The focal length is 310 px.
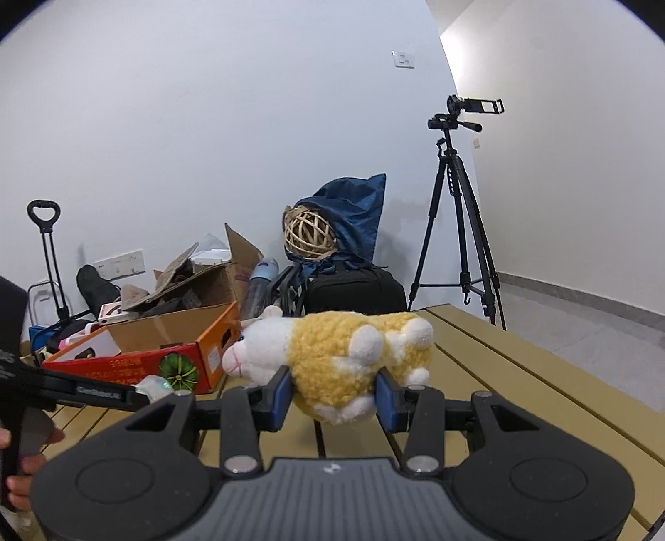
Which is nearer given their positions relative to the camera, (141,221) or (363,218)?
(363,218)

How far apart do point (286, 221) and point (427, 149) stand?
65.8 centimetres

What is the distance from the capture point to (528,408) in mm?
233

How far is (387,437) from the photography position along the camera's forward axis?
0.808ft

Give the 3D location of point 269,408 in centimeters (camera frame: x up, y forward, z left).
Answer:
(-3.5, 9.6, 2.1)

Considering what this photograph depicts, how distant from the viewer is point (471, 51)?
1.862 m

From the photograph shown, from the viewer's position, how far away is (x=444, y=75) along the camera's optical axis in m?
1.058

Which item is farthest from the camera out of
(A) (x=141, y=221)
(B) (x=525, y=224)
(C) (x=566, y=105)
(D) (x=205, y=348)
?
(B) (x=525, y=224)

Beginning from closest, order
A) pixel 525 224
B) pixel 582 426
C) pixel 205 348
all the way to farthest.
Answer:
pixel 582 426, pixel 205 348, pixel 525 224

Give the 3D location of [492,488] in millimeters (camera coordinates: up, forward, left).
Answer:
(-36, 45, -30)

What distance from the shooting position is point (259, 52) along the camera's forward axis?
950 mm

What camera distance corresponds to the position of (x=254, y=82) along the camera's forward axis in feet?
3.203

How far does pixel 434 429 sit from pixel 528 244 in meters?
2.560

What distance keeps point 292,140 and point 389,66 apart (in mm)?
557

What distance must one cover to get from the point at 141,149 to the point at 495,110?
1.340 metres

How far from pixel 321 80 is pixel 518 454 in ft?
4.345

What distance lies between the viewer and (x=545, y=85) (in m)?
1.374

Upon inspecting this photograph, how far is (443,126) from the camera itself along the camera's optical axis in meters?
0.824

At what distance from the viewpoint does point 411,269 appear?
1.206 metres

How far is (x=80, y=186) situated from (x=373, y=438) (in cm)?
146.2

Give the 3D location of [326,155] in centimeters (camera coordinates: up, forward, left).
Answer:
(54.3, 107.4, 2.9)

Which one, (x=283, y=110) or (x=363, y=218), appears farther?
(x=283, y=110)
